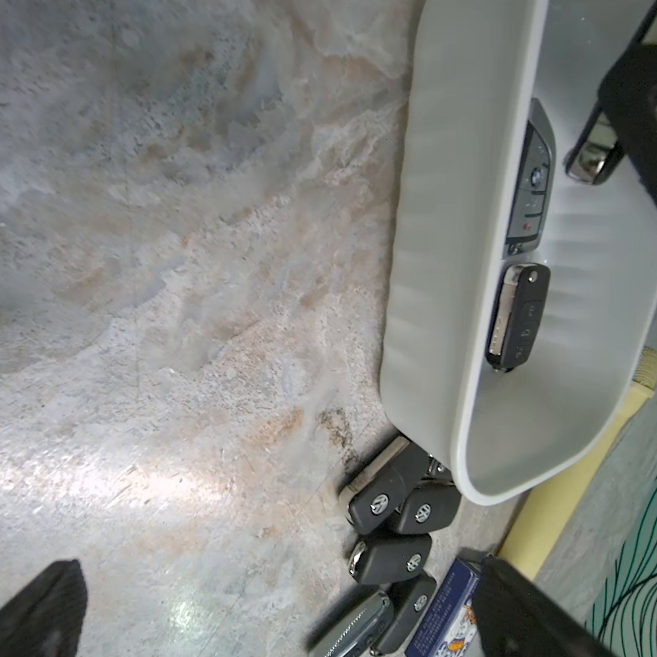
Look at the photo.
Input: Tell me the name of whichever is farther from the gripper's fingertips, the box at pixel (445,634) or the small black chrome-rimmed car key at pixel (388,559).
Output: the box
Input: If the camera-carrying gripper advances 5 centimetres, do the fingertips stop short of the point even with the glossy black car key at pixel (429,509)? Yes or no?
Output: yes
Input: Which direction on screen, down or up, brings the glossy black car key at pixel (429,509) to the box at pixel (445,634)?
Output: down
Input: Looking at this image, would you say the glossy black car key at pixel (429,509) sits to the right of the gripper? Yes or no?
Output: yes
